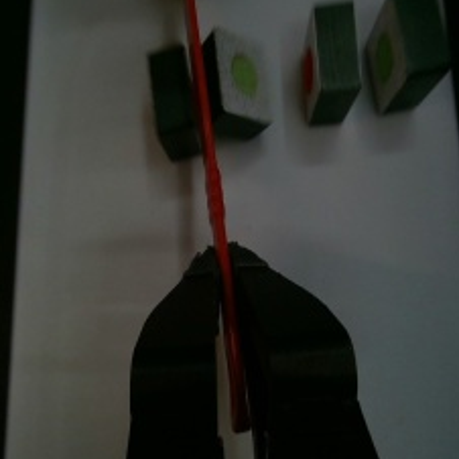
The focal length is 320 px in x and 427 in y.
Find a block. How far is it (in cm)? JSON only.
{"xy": [407, 45], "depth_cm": 14.7}
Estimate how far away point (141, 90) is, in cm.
19.8
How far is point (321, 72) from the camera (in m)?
0.15
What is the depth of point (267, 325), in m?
0.08
